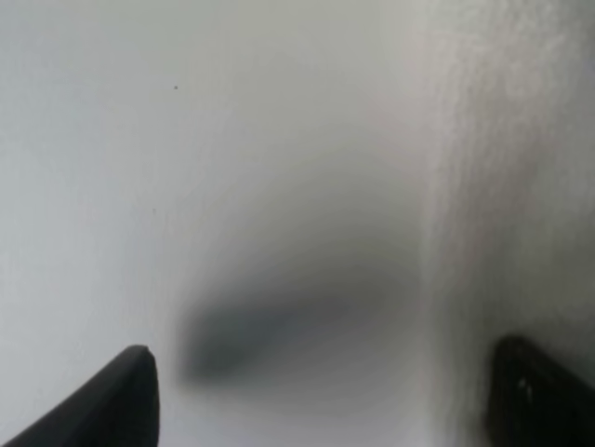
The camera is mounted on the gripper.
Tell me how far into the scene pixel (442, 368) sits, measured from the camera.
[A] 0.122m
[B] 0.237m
[A] 0.122m
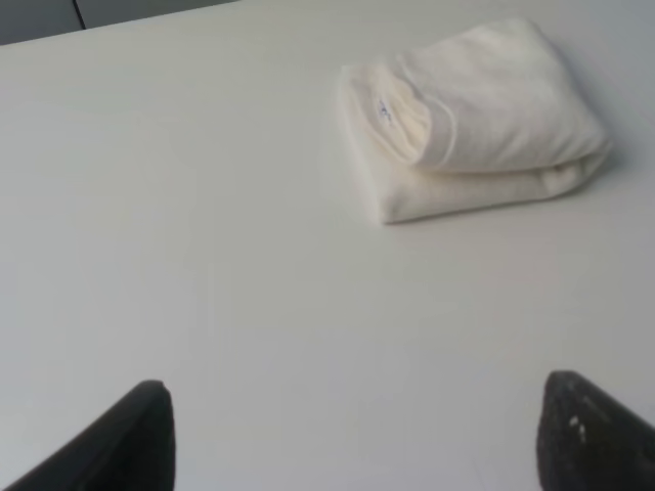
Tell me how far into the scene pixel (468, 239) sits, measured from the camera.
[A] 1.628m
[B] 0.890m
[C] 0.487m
[C] 0.487m
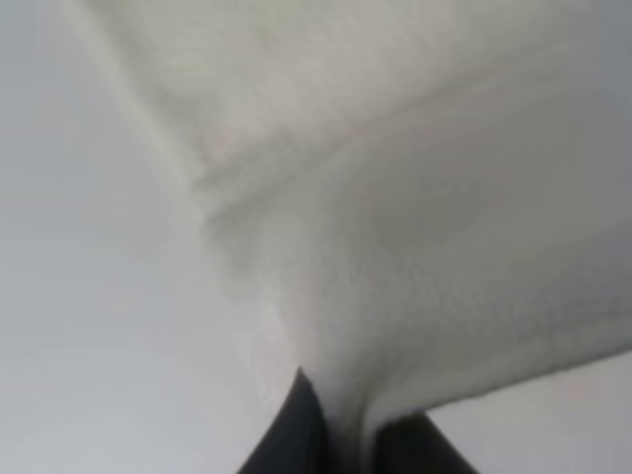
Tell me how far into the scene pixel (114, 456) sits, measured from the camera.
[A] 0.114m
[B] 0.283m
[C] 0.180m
[B] 0.283m
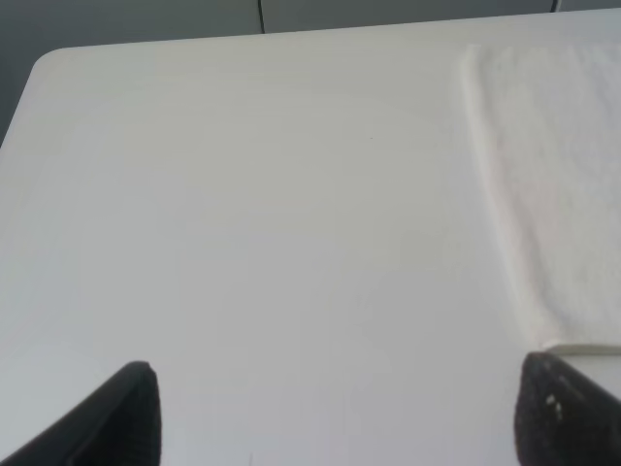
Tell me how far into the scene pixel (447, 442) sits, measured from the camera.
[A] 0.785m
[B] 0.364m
[B] 0.364m
